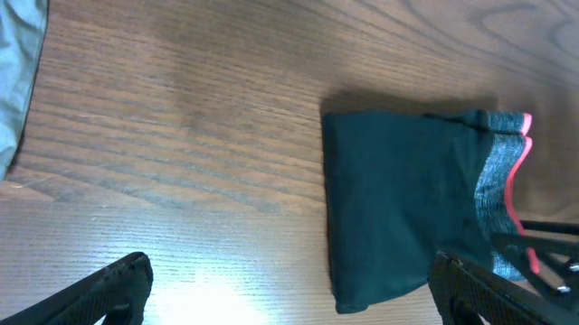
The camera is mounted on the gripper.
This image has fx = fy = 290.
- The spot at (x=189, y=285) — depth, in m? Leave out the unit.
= 0.261
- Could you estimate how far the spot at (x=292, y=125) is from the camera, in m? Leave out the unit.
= 0.286
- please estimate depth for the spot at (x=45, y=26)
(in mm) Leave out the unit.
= 219
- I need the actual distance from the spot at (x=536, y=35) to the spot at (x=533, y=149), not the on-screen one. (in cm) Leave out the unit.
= 15.2
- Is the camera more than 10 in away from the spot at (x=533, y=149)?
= yes
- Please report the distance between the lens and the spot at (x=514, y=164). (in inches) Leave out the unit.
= 13.2
